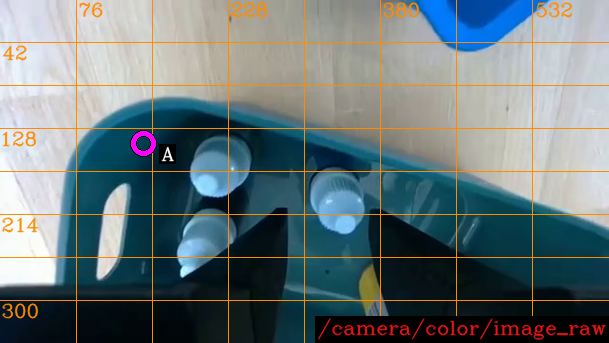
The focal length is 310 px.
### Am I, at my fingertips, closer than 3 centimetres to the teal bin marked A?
Nope

